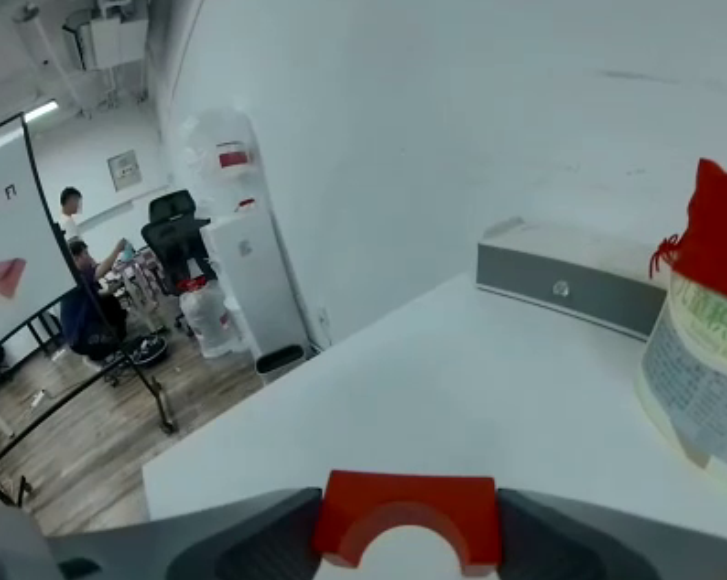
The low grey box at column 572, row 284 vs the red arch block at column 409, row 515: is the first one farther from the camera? Yep.
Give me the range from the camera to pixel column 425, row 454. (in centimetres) Roughly 16.6 centimetres from the viewpoint.
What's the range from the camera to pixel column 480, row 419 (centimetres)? I'd estimate 18.2 centimetres.
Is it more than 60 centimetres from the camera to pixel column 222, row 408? Yep.
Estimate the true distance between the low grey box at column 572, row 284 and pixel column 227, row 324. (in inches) approx 75.0 inches
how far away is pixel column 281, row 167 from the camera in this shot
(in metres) Depth: 1.067 metres.
